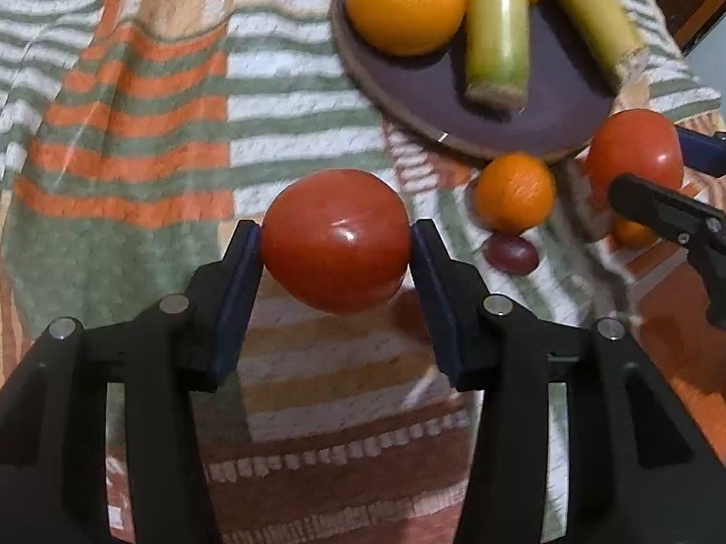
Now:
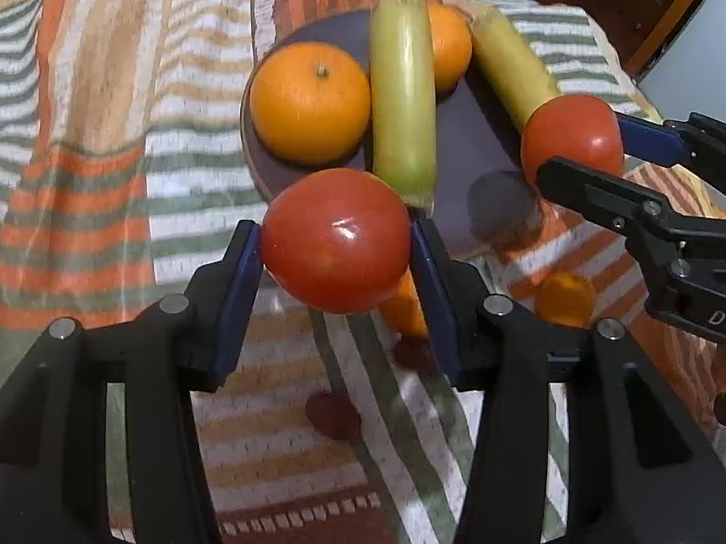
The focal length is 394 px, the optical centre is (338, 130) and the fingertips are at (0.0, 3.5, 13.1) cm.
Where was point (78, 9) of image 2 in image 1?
out of view
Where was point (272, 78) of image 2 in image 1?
out of view
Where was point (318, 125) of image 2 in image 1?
[420, 11]
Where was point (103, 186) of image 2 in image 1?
[175, 68]
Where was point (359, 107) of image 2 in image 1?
[456, 3]
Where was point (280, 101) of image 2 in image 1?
out of view
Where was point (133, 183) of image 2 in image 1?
[212, 62]
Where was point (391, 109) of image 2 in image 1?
[490, 3]
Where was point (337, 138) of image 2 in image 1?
[434, 28]
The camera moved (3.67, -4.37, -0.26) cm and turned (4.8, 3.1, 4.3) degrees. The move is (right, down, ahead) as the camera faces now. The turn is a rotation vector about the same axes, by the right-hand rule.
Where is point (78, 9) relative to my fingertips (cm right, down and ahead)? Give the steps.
Same point in image 1: out of view, so can't triangulate
Estimated depth ≈ 24.7 cm
Right of the camera ≈ -20.4 cm
Down from the camera ≈ -9.5 cm
From the fingertips = (right, down, depth) − fingertips = (-20.4, -9.5, 24.7) − (0.0, 3.5, 13.1) = (-20.4, -13.0, 11.6) cm
Between the fingers? no
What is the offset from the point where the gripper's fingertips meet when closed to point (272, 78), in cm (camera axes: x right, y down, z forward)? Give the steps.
Same point in image 1: out of view, so can't triangulate
Estimated depth ≈ 19.6 cm
Right of the camera = (x − centre x) × depth ÷ focal length = (272 − 338) × 19.6 ÷ 394 = -3.3 cm
Down from the camera = (y − centre y) × depth ÷ focal length = (78 − 130) × 19.6 ÷ 394 = -2.6 cm
From the fingertips = (right, down, depth) − fingertips = (-3.3, -2.6, 19.6) − (0.0, 3.5, 13.1) = (-3.3, -6.1, 6.5) cm
Between the fingers? no
